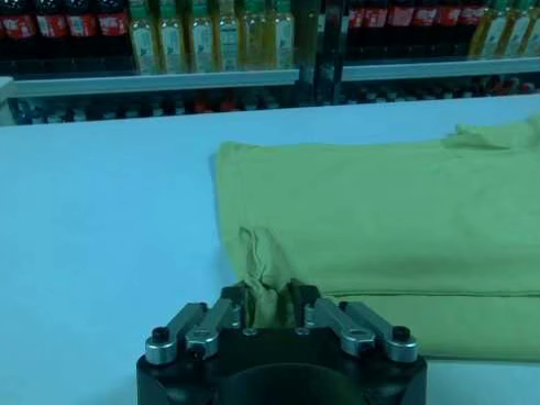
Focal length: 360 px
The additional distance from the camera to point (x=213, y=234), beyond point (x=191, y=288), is 55 mm.
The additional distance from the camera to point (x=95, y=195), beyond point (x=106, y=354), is 137 mm.
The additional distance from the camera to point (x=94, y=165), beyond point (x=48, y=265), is 124 mm.
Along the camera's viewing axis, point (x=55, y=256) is 285 mm out.
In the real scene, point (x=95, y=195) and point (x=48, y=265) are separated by 98 mm, point to point.
